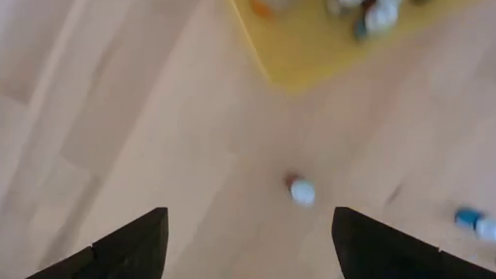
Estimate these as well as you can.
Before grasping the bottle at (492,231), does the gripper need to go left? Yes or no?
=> No.
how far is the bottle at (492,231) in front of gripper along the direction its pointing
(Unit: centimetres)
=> 15.6
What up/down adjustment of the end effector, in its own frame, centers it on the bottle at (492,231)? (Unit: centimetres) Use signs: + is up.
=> -9.9
